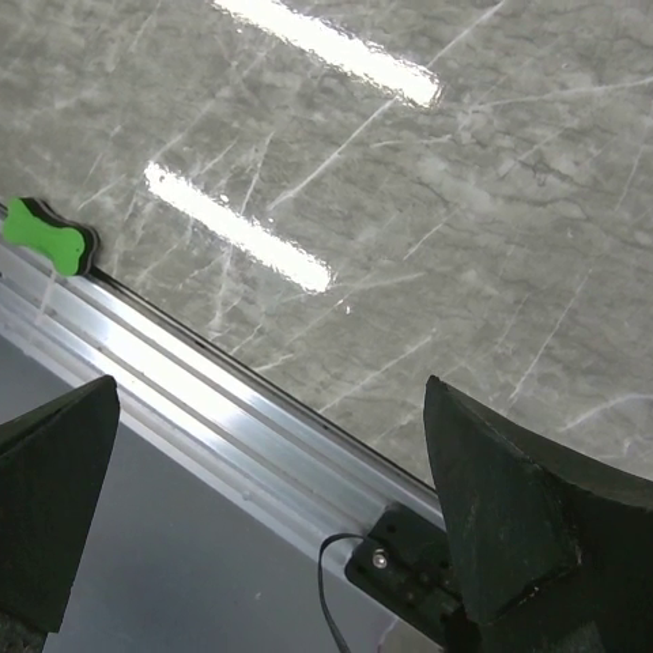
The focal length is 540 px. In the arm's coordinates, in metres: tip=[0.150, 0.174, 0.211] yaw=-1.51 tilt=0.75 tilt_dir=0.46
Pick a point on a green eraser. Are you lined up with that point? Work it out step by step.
Green eraser: pixel (36, 227)
Going straight down, the gripper lands at: (395, 294)
Offset right in the picture ≈ -0.261 m
Offset up in the picture ≈ 0.042 m
Picture right, in the arm's axes = (cos(yaw), sin(yaw)) = (cos(-1.51), sin(-1.51)) = (0.061, -0.998)
Picture up, in the arm's axes = (-sin(yaw), cos(yaw)) = (0.998, 0.061)
Move = offset right × picture right + offset up × picture up = -0.261 × (0.061, -0.998) + 0.042 × (0.998, 0.061) = (0.026, 0.263) m
Goal = tip + move = (0.150, 0.174) + (0.026, 0.263) = (0.176, 0.437) m
Length of the move = √(0.026² + 0.263²) = 0.264 m
Lined up (within 0.02 m)? 0.264 ≥ 0.02, so no
